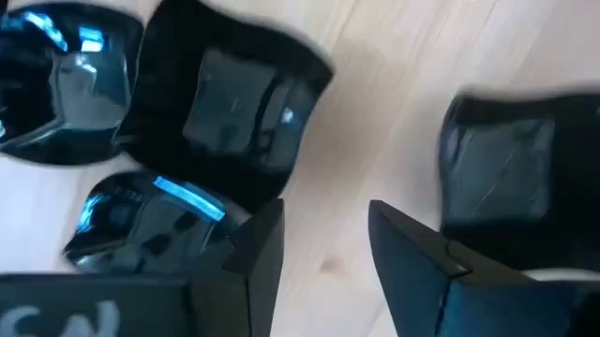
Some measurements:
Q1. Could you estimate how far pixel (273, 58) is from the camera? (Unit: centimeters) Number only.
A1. 16.8

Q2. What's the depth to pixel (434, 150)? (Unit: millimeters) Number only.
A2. 182

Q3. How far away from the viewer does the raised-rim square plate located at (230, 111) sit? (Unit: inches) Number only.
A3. 6.8

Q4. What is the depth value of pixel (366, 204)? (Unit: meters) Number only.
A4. 0.194

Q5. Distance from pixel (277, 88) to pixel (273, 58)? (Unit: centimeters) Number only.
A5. 1.6

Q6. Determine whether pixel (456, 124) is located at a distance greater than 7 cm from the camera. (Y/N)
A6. Y.

